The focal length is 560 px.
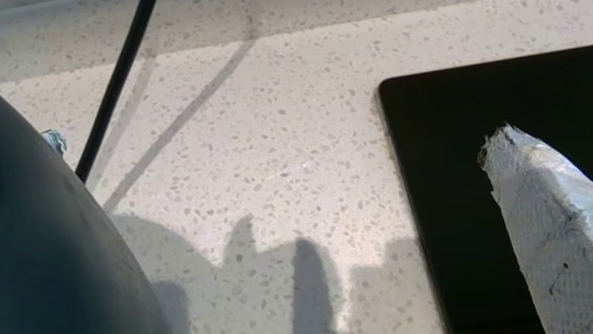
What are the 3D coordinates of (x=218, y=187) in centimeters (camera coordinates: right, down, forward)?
(-4.7, 1.2, 32.6)

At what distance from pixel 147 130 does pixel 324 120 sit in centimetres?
11.3

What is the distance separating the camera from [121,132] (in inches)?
13.92

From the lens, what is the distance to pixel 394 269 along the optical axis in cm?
29.3

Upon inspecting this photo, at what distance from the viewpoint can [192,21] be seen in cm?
35.6

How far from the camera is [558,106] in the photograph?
0.333 meters

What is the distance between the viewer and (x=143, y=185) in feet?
1.085

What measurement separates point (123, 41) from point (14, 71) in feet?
0.280

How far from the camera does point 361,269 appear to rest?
0.293m

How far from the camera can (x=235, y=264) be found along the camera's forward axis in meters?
0.298

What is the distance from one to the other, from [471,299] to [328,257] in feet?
0.234

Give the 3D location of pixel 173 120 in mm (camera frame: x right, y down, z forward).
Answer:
(-80, -30, 355)

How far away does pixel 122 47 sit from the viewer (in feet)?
1.159

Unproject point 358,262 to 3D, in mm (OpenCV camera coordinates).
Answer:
(31, 50, 296)

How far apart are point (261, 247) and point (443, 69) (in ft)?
0.499

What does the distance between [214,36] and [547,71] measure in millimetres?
201

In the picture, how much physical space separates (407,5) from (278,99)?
10.1 cm

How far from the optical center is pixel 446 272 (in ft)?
0.934
